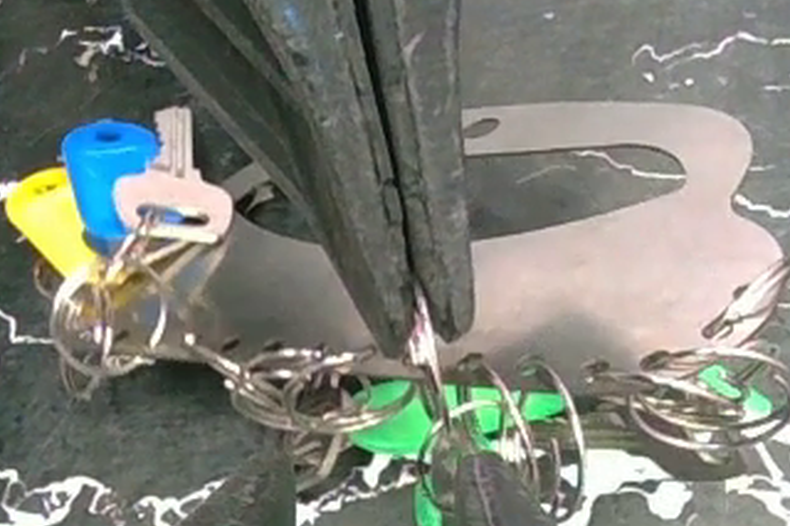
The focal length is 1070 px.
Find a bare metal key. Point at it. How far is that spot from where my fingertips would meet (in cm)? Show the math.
Where the fingertips would meet: at (367, 473), depth ~ 14.9 cm
Bare metal key: at (171, 188), depth ~ 20.9 cm
Forward = object depth - fingertip depth = 20.9 - 14.9 = 6.0 cm
Right of the fingertips ~ -4.1 cm
Down from the fingertips ~ -4.8 cm
Straight-line distance = sqrt(forward**2 + right**2 + down**2) = sqrt(6.0**2 + (-4.1)**2 + (-4.8)**2) = 8.7 cm
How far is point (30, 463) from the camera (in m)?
0.226
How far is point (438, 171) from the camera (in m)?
0.142
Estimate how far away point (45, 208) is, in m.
0.223
